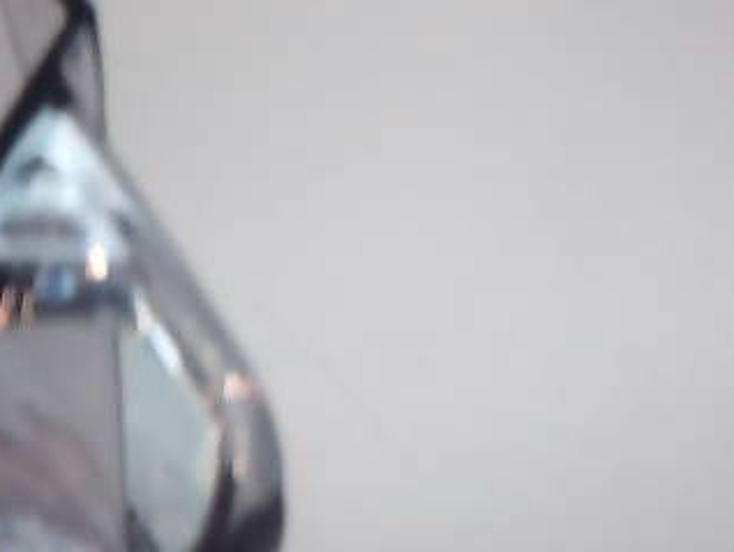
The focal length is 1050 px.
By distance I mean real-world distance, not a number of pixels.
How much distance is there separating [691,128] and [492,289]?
6.9 centimetres

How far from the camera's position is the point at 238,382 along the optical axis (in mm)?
190

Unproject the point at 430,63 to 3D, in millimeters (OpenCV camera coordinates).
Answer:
(15, -51, 249)

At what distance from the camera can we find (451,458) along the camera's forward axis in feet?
0.603

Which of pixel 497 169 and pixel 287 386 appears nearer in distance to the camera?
pixel 287 386

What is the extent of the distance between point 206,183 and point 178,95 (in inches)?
1.11

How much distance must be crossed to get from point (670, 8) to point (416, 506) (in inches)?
6.15

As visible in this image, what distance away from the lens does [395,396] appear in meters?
0.191

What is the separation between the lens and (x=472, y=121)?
0.779 ft

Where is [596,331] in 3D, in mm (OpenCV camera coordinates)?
(44, 11, 202)

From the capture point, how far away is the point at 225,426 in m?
0.183

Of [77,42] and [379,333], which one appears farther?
[77,42]

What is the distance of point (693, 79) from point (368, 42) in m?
0.078

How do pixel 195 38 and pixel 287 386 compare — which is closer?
pixel 287 386

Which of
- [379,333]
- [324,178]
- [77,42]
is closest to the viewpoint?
[379,333]

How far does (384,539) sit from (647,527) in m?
0.044

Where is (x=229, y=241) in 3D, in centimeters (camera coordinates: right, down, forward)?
(-2.8, -0.7, 21.2)

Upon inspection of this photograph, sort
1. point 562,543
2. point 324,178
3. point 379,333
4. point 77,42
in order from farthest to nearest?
point 77,42 > point 324,178 > point 379,333 > point 562,543

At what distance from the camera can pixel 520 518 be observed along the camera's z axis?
0.177m

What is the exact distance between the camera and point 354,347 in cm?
19.7

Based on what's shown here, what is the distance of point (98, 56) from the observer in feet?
0.802

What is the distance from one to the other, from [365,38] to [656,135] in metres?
0.073

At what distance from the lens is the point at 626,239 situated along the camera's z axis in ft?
0.714
